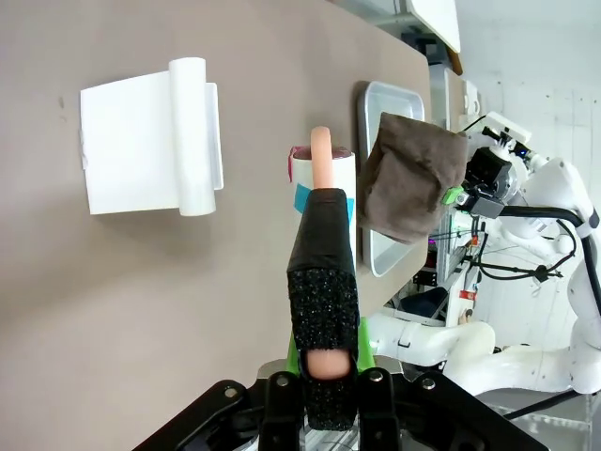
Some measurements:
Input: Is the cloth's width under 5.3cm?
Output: No.
